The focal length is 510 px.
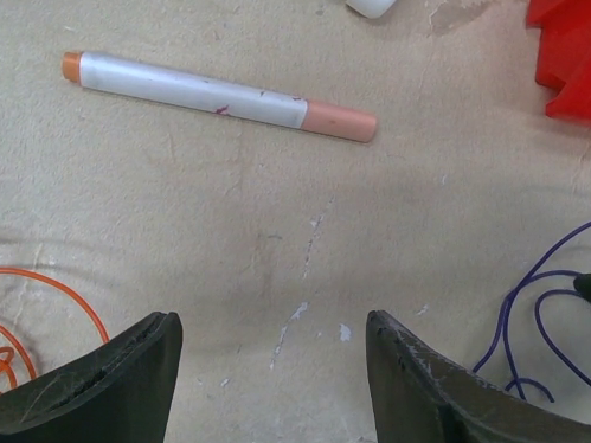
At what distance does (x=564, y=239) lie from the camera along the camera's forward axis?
242mm

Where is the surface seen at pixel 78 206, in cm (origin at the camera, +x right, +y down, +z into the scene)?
(-8.2, -0.6, 19.3)

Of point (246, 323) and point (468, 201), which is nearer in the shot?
point (246, 323)

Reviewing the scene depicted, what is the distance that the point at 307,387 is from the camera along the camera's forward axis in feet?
0.685

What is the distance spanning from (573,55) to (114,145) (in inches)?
7.61

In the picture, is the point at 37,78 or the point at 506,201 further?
the point at 506,201

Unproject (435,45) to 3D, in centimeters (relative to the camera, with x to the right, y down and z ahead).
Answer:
(6.4, -8.0, 23.3)

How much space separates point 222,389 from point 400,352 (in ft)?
0.374

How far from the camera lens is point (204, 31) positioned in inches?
8.21

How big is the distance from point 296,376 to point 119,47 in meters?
0.149

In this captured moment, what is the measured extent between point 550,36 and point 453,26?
46 millimetres

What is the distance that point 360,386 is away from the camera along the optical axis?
0.214 metres

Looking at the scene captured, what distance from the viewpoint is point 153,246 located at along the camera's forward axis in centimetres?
19.8

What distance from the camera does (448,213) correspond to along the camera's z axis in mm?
229

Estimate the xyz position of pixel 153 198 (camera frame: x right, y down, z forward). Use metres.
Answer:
(-0.056, -0.009, 0.200)

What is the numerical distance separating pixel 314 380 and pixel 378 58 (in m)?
0.142

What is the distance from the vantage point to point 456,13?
23.6 centimetres

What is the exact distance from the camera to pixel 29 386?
0.087 meters

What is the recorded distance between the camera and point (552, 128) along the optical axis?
0.802 feet

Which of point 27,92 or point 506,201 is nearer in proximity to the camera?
point 27,92

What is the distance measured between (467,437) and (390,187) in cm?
16.6
